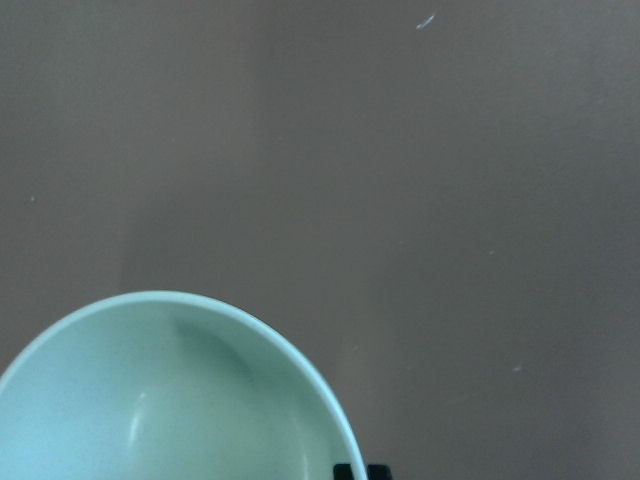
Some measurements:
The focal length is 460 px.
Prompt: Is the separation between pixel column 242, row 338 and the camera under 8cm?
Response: No.

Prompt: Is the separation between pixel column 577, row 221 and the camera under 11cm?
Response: No.

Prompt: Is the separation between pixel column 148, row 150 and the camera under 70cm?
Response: Yes.

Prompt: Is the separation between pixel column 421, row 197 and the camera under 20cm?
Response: No.

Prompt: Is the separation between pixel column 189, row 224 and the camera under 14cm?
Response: No.

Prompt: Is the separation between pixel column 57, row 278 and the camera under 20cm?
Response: No.

